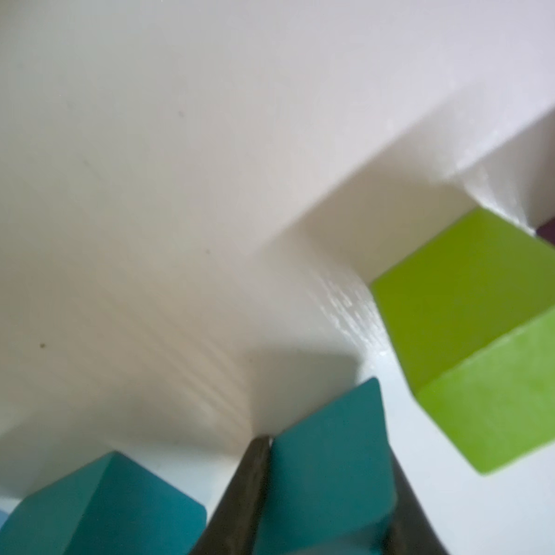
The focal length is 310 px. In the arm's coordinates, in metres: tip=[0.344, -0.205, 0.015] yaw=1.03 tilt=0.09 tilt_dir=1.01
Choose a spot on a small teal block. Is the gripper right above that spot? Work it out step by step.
Small teal block: pixel (331, 500)
Spot straight below the gripper: (318, 443)
Gap right in the picture: about 0.000 m
Gap up in the picture: about 0.019 m, after correcting for the viewing angle (in raw pixels, the point is below the landing spot)
Picture right, in the arm's axes = (cos(yaw), sin(yaw)) = (cos(1.03), sin(1.03)) = (0.515, 0.857)
Picture up, in the arm's axes = (-sin(yaw), cos(yaw)) = (-0.857, 0.515)
Move = gap right * picture right + gap up * picture up = 0.000 * (0.515, 0.857) + 0.019 * (-0.857, 0.515) = (-0.016, 0.010) m
Goal = tip + move = (0.344, -0.205) + (-0.016, 0.010) = (0.328, -0.195) m
Length of the move = sqrt((-0.016)^2 + 0.010^2) = 0.019 m
Lined up (within 0.02 m)? 0.019 < 0.02, so yes
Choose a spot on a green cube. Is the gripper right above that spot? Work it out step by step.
Green cube: pixel (498, 312)
Spot straight below the gripper: (318, 443)
Gap right in the picture: about 0.025 m
Gap up in the picture: about 0.063 m
Picture right, in the arm's axes = (cos(yaw), sin(yaw)) = (cos(1.03), sin(1.03)) = (0.515, 0.857)
Picture up, in the arm's axes = (-sin(yaw), cos(yaw)) = (-0.857, 0.515)
Move = gap right * picture right + gap up * picture up = 0.025 * (0.515, 0.857) + 0.063 * (-0.857, 0.515) = (-0.041, 0.054) m
Goal = tip + move = (0.344, -0.205) + (-0.041, 0.054) = (0.303, -0.151) m
Length of the move = sqrt((-0.041)^2 + 0.054^2) = 0.068 m
Lined up (within 0.02 m)? 0.068 >= 0.02, so no
